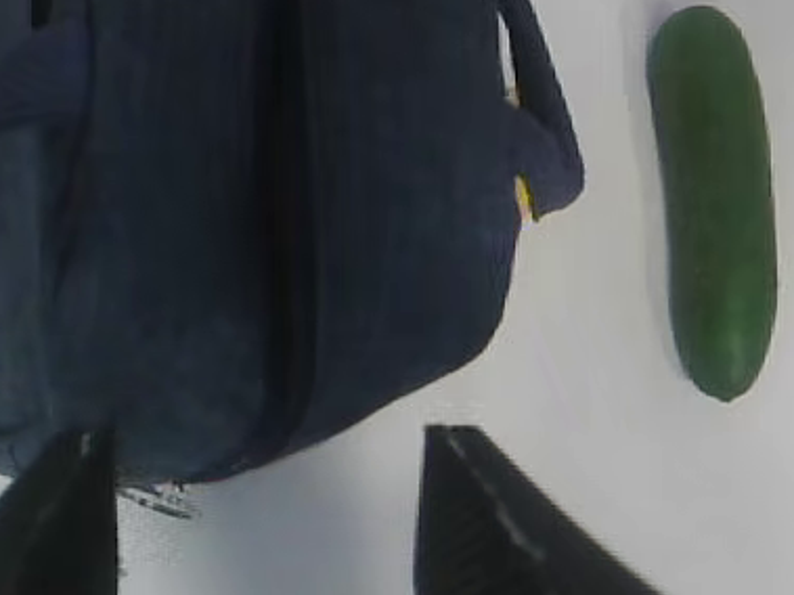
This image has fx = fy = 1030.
In the left-right direction, the lunch bag at (x=208, y=76) is displaced from the claw by 1 centimeter to the left.
Measured at the fingertips, my distance to the cucumber at (x=715, y=227) is 36 centimeters.
Looking through the camera, the lunch bag at (x=208, y=76) is about 20 centimeters away.
